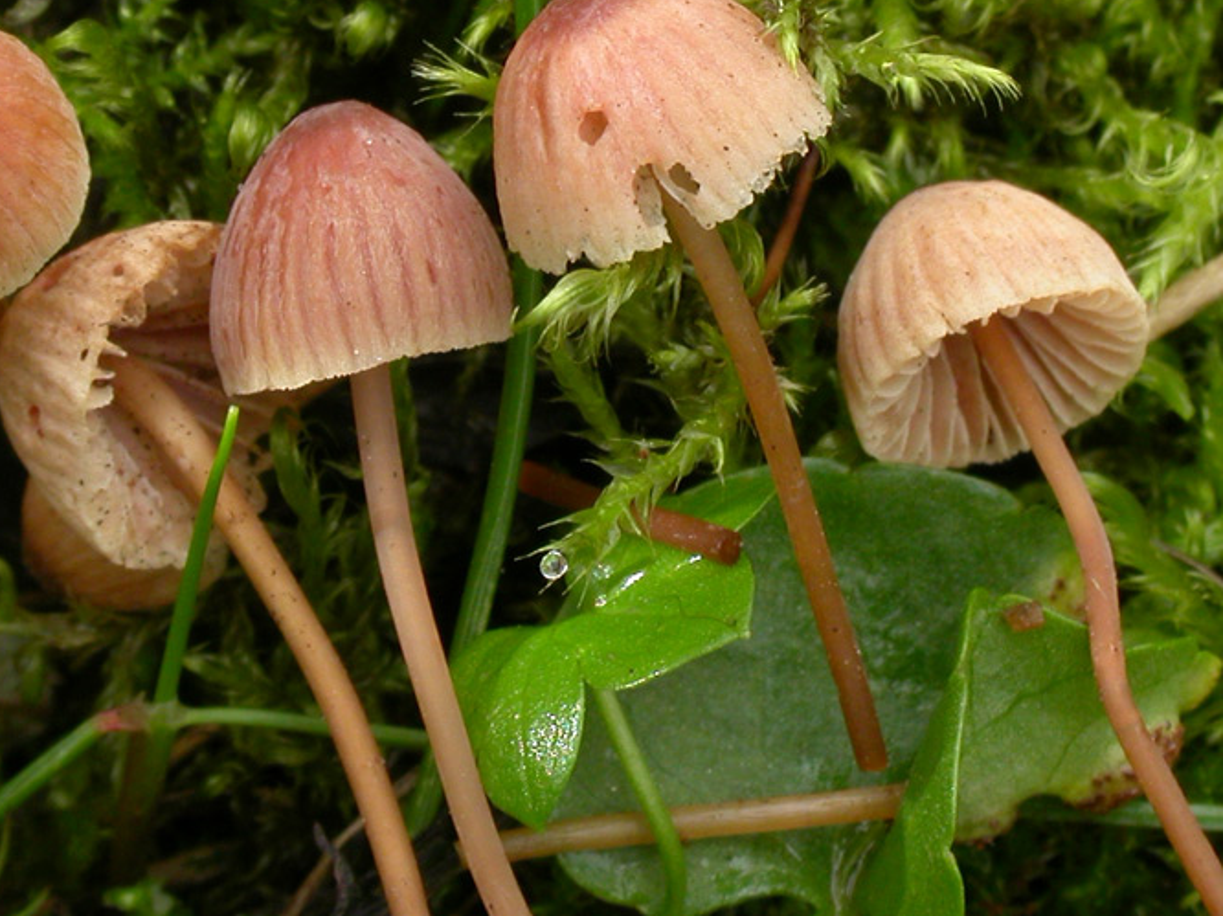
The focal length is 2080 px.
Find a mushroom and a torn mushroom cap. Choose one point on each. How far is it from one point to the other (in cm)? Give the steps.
Mushroom: at (660, 171), depth ≈ 9.6 cm
Torn mushroom cap: at (76, 388), depth ≈ 10.3 cm
Gap in the image plane ≈ 3.0 cm
Depth gap = 10.3 − 9.6 = 0.7 cm
Distance = √(gap in the image plane² + depth gap²) = √(3.0² + 0.7²) = 3.1 cm
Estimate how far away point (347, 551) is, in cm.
11.9
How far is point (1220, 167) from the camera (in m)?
0.119
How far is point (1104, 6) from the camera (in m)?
0.125
